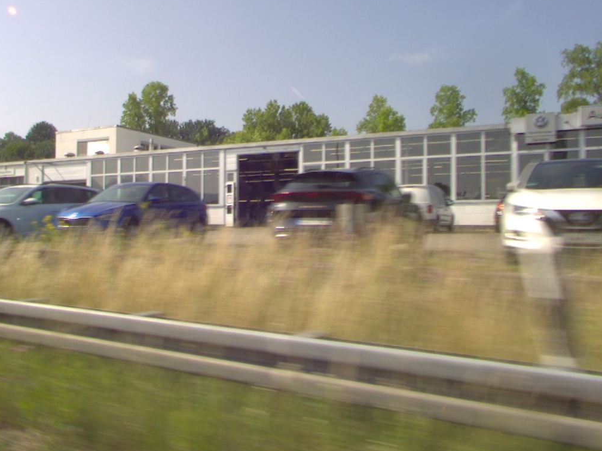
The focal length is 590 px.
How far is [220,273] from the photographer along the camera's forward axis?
18.2 feet

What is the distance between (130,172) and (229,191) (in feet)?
23.5

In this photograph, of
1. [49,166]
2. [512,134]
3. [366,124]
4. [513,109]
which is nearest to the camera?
[512,134]

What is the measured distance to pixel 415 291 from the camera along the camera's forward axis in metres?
5.48

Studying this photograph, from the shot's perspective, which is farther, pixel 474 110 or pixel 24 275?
pixel 474 110

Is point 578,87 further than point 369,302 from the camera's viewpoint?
Yes

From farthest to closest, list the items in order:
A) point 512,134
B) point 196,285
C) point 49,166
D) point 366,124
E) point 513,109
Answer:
point 366,124
point 513,109
point 49,166
point 512,134
point 196,285

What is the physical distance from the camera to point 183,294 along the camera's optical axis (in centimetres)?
471

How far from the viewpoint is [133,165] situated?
4042 centimetres

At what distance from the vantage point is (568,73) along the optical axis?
78.0m

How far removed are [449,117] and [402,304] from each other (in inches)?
2898

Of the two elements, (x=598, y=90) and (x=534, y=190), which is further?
(x=598, y=90)

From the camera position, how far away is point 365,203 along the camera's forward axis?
29.0 feet

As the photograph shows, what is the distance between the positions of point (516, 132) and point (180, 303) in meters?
24.4

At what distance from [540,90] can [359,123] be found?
21.8m

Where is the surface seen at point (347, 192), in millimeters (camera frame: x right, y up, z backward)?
(658, 480, -8863)

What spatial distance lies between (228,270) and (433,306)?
7.41ft

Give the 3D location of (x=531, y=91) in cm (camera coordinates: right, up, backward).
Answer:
(2603, 1483, -7070)

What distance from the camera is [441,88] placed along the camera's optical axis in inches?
3064

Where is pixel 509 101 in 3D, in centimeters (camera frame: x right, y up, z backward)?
(2391, 1395, -7165)

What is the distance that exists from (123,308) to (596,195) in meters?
5.94

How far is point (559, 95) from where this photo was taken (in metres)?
78.3

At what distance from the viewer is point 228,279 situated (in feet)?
18.4
